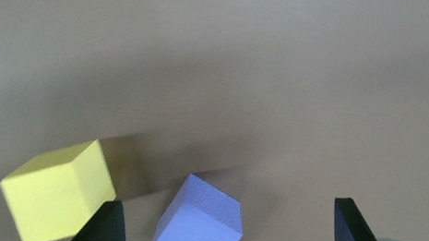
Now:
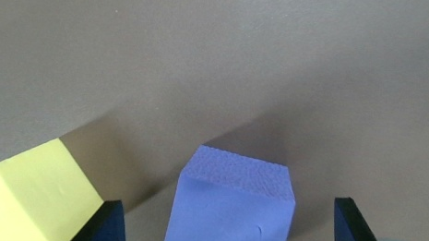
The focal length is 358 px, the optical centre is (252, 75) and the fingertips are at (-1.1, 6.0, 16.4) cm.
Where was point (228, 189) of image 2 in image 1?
[206, 216]
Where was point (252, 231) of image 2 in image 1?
out of view
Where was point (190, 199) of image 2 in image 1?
[177, 213]
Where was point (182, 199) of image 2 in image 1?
[172, 212]
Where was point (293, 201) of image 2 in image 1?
[241, 233]
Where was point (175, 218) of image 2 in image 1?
[166, 223]
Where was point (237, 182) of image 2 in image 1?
[210, 211]
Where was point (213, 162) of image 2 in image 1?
[197, 191]
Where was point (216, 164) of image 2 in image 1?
[198, 194]
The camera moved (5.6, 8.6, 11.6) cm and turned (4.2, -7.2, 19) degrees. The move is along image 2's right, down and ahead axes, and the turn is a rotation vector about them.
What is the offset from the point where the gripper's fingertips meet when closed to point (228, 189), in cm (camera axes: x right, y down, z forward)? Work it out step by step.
Match in image 1: (206, 216)
Lens distortion: small
With the camera's turn undone = (206, 216) rotated by (-4.2, 7.2, -19) degrees = (304, 247)
Disparity in x = 304 − 228 = 76 px
Pixels from centre = 304 − 252 = 52 px
Depth = (focal length × move right − pixels from centre × move ahead) ÷ disparity = (358 × 5.6 − 52 × 11.6) ÷ 76 = (2004.8 − 603.2) ÷ 76 = 1401.6 ÷ 76 = 18.4 cm
Right of the camera = (x − centre x) × depth ÷ focal length = (228 − 252) × 18.4 ÷ 358 = -1.2 cm
Down from the camera = (y − centre y) × depth ÷ focal length = (189 − 75) × 18.4 ÷ 358 = 5.9 cm
Offset = (right, down, depth) − fingertips = (-1.2, 5.9, 18.4) − (-1.1, 6.0, 16.4) = (-0.1, -0.1, 2.0) cm
Between the fingers? no
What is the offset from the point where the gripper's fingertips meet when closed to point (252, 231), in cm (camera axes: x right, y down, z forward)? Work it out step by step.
Match in image 1: out of view, so can't triangulate
Estimated depth ≈ 17.9 cm
Right of the camera = (x − centre x) × depth ÷ focal length = (252 − 252) × 17.9 ÷ 358 = 0.0 cm
Down from the camera = (y − centre y) × depth ÷ focal length = (231 − 75) × 17.9 ÷ 358 = 7.8 cm
Offset = (right, down, depth) − fingertips = (0.0, 7.8, 17.9) − (-1.1, 6.0, 16.4) = (1.1, 1.8, 1.5) cm
Between the fingers? no
